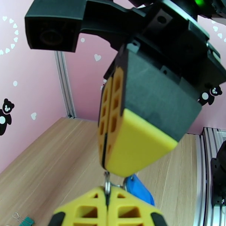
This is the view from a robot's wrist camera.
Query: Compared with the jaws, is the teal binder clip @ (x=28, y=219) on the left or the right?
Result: left
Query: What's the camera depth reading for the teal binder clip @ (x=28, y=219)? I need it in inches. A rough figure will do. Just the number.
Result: 12
